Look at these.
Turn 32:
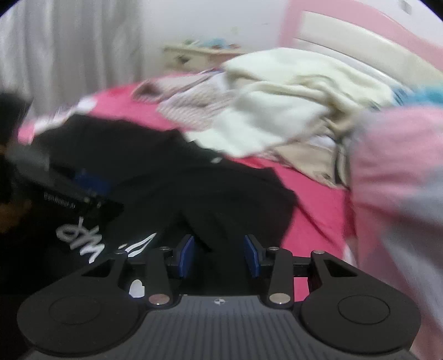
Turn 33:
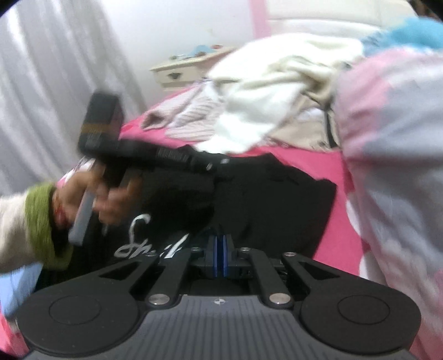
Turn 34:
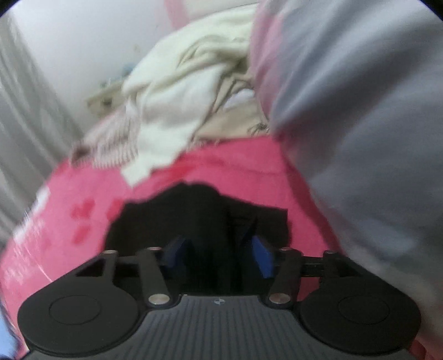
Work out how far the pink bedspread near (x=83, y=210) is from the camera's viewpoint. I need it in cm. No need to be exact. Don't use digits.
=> thirty-three centimetres
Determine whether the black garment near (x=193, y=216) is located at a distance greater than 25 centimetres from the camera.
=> no
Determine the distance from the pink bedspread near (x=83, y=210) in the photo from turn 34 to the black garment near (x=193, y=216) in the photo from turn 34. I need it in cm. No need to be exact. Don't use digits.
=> twenty-seven centimetres
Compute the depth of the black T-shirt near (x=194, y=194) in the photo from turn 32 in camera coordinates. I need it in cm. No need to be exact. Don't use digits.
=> twenty-six centimetres
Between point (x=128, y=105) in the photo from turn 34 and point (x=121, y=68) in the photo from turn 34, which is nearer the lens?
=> point (x=128, y=105) in the photo from turn 34
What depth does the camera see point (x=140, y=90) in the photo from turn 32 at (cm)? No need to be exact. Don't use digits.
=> forty-five centimetres
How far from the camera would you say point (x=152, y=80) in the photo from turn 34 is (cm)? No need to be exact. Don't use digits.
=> thirty-three centimetres
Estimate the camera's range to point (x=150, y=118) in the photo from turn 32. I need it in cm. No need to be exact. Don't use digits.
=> forty-one centimetres
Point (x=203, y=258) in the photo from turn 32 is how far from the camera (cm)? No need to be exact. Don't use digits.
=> nineteen centimetres
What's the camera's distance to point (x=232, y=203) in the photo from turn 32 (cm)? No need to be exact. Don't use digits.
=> twenty-five centimetres
